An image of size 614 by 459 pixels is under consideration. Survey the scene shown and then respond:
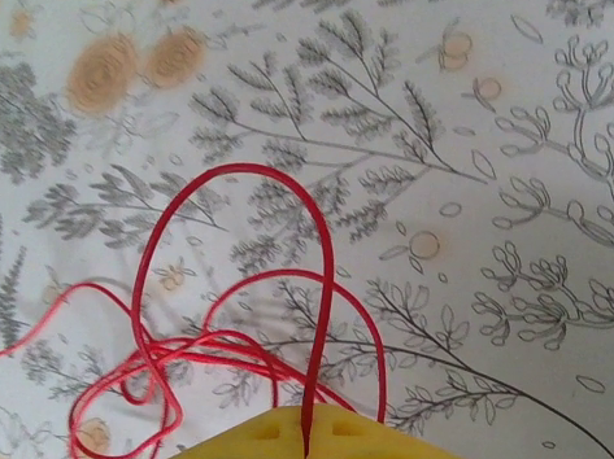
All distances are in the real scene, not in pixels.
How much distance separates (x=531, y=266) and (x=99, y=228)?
0.168m

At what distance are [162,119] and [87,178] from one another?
44mm

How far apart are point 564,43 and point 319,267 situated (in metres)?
0.104

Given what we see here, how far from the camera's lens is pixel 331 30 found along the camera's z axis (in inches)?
7.60

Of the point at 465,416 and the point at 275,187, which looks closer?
the point at 465,416

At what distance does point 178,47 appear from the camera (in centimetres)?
22.1

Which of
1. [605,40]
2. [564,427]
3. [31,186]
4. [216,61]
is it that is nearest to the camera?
[564,427]

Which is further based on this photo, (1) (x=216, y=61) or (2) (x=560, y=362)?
(1) (x=216, y=61)

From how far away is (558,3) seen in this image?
16.2 cm

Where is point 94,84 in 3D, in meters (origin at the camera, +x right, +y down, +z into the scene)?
(-0.100, -0.068, 0.237)

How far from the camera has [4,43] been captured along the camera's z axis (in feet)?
0.896

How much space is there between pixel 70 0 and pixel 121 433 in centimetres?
21.4

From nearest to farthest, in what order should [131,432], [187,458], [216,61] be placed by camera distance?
[187,458] → [131,432] → [216,61]

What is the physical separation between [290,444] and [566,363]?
0.097m

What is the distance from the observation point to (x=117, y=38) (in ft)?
0.782

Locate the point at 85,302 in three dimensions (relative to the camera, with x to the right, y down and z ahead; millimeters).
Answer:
(-92, 30, 207)

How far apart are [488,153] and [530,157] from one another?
0.040 feet

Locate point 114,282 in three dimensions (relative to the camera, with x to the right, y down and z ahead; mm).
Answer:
(-78, 21, 204)

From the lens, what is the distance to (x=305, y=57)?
0.194 meters

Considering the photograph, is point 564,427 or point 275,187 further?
point 275,187

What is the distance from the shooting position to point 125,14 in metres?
0.240

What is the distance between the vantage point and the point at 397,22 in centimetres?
18.3

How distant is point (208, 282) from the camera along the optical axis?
7.35 inches
